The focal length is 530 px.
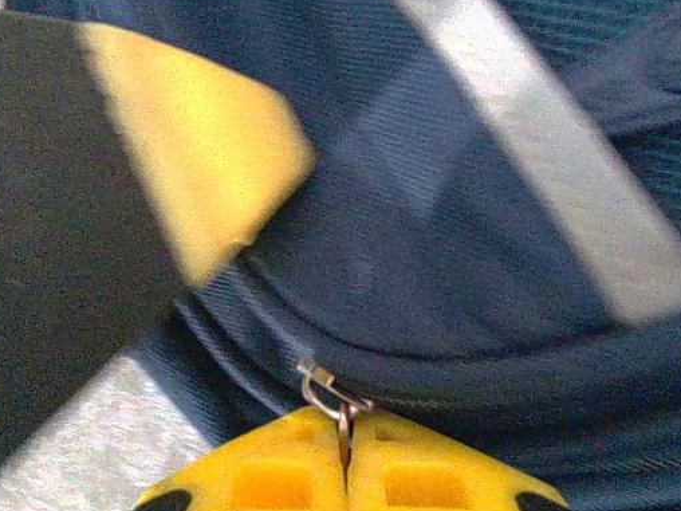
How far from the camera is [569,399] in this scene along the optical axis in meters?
0.070

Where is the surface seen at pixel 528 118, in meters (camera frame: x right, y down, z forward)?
(0.025, -0.018, 0.069)

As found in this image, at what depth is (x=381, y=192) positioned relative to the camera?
79 millimetres

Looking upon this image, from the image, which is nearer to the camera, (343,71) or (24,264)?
(24,264)

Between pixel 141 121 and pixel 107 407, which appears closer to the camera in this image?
pixel 141 121

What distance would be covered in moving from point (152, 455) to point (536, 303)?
0.572 feet

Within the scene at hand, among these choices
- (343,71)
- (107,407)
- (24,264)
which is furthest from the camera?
(107,407)

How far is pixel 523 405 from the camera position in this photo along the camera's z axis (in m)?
0.072

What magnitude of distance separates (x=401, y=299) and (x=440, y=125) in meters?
0.026

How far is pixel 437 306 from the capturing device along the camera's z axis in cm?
7.7

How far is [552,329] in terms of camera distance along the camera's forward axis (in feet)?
0.232

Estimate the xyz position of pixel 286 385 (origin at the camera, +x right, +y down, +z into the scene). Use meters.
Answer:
(-0.010, 0.023, 0.094)

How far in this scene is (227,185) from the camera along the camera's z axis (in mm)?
73

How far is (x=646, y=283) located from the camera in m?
0.065

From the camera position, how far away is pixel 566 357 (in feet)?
0.225

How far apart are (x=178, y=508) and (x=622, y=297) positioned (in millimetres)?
60

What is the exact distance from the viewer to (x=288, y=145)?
8.5cm

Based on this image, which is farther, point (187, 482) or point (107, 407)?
point (107, 407)

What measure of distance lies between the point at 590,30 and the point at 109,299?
2.75 inches

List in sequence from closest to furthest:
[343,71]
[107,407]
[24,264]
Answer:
1. [24,264]
2. [343,71]
3. [107,407]

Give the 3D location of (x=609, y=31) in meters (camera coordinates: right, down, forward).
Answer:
(0.034, -0.028, 0.064)

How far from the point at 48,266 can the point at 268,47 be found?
50mm
